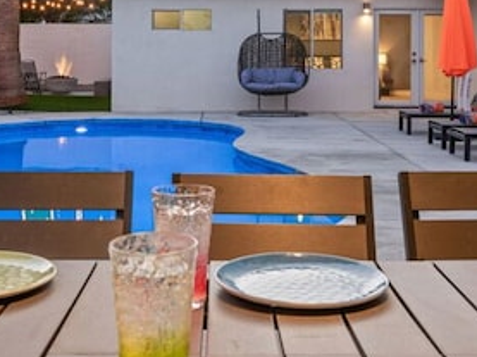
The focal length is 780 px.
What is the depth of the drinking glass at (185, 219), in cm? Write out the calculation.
Endpoints: (195, 184), (195, 309)
Physical size: about 22.0 cm
Size in the image = 309 - 184 = 125 px
Depth = focal length * physical size / size in the image = 780 * 22.0 / 125 = 137.3 cm
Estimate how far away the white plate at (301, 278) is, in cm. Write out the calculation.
Endpoints: (215, 281), (389, 281)
Physical size: about 34.2 cm
Size in the image = 389 - 215 = 174 px
Depth = focal length * physical size / size in the image = 780 * 34.2 / 174 = 153.3 cm
